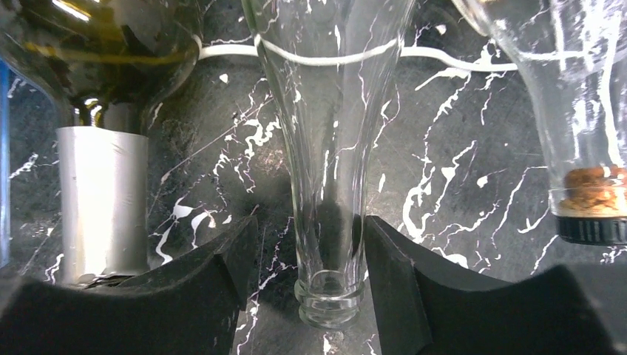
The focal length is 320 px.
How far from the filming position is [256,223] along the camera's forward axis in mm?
146

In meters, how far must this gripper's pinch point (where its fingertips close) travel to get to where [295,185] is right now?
0.018

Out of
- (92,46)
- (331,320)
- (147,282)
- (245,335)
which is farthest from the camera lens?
(245,335)

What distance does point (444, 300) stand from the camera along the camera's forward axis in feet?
0.192

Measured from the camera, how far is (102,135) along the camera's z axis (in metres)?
0.111

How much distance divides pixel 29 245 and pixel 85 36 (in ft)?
0.393

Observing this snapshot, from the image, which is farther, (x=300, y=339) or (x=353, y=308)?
(x=300, y=339)

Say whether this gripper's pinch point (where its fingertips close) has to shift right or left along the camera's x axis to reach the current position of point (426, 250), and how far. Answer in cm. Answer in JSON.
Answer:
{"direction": "right", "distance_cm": 3.7}

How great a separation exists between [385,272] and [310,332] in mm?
90

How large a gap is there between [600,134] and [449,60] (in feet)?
0.280

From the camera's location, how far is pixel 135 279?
7.7cm

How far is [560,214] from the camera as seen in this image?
0.127m

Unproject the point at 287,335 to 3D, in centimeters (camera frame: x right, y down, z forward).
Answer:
(-1.4, 8.3, 17.1)

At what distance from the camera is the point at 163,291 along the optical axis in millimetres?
64

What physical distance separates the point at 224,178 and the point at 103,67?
7.6cm

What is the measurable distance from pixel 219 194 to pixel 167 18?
8.6cm

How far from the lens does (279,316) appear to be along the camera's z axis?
0.171 metres

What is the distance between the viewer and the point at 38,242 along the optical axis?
161 mm

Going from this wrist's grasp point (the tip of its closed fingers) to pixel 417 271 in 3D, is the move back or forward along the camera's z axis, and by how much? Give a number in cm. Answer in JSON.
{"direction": "back", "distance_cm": 6.9}

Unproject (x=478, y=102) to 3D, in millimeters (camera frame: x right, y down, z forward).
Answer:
(95, -45, 184)

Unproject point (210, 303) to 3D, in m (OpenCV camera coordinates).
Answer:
(-0.027, 0.031, 0.082)

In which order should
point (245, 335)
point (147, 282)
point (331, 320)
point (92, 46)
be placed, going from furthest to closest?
1. point (245, 335)
2. point (331, 320)
3. point (92, 46)
4. point (147, 282)

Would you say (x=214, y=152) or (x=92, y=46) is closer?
(x=92, y=46)

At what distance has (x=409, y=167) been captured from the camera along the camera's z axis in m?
0.179

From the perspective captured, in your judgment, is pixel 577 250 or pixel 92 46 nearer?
pixel 92 46

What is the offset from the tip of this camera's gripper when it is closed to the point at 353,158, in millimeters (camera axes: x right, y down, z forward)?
(20, -29, -5)

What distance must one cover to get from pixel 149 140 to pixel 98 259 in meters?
0.076
